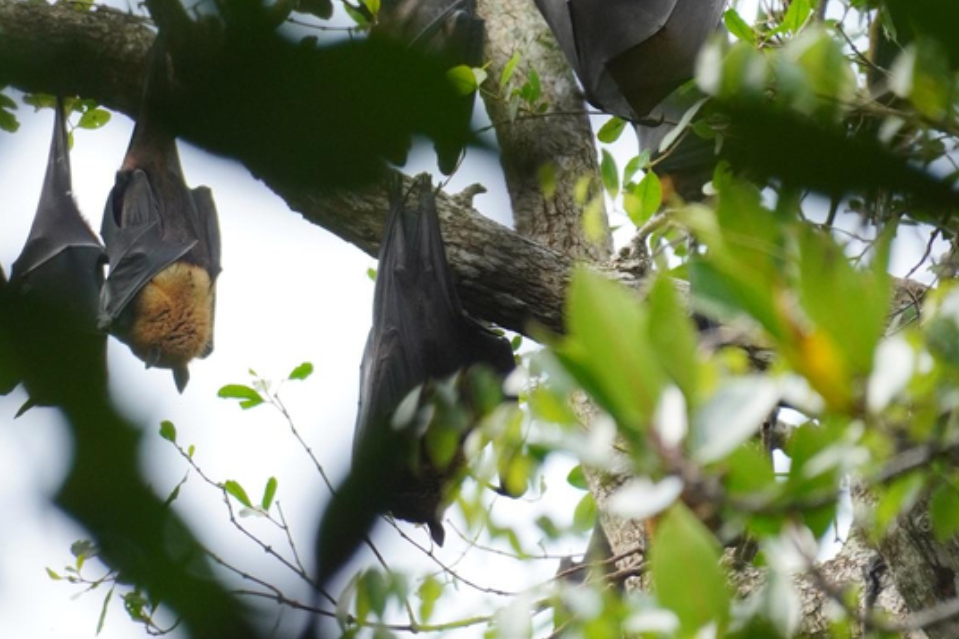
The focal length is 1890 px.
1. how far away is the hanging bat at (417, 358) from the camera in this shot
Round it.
1.54 m.
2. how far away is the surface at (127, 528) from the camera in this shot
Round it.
0.55 m.
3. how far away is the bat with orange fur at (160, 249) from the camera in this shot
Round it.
1.84 m.
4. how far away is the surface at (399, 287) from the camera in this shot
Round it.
1.51 m.
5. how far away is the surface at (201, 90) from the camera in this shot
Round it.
0.55 m.
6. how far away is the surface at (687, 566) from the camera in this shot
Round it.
0.61 m.
